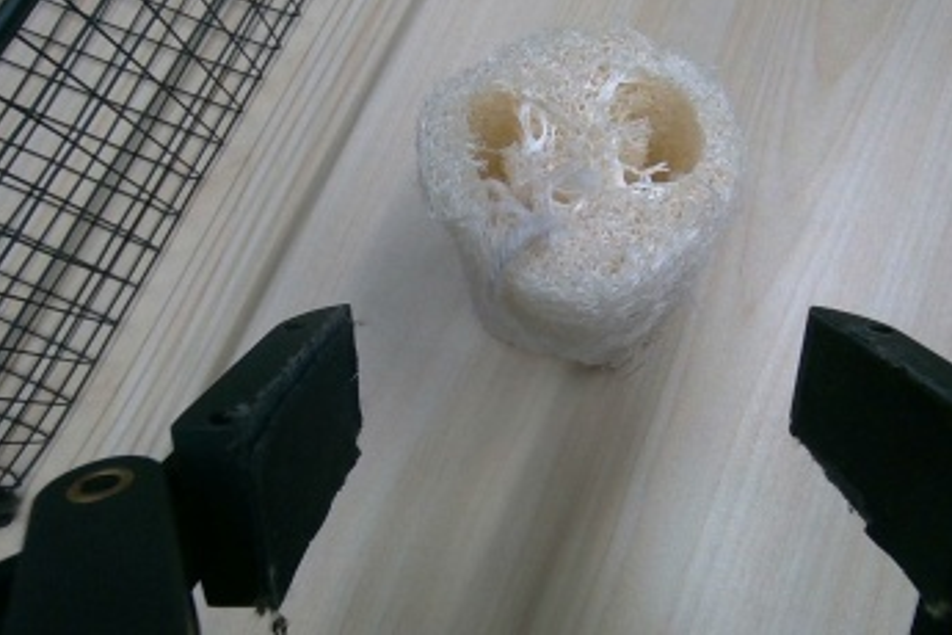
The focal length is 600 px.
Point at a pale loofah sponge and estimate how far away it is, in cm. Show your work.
Location: (578, 133)
Opposite edges: (462, 252), (731, 125)
Span in the image = √((731 - 462)² + (252 - 125)²) = 297 px
Physical span ≈ 5.6 cm
Depth = focal length × physical span / span in the image = 600 × 5.6 / 297 = 11.3 cm
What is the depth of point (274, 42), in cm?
20.7
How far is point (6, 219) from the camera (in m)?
0.20
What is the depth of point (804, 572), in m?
0.17
